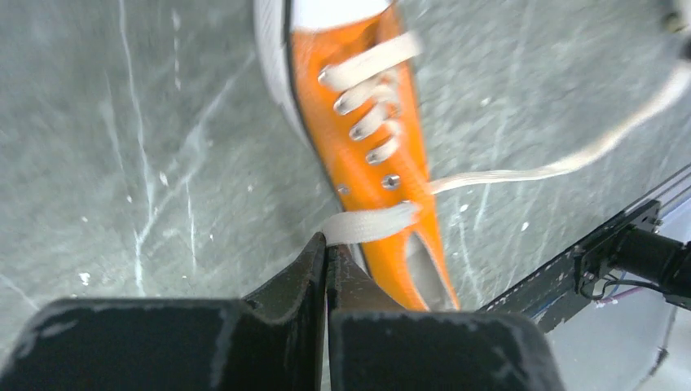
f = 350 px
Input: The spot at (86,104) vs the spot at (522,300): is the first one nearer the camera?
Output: Yes.
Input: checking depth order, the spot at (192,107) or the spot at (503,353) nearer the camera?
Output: spot at (503,353)
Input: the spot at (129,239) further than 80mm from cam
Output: Yes.
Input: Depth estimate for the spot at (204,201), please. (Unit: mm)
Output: 209
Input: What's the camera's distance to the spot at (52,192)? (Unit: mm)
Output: 172
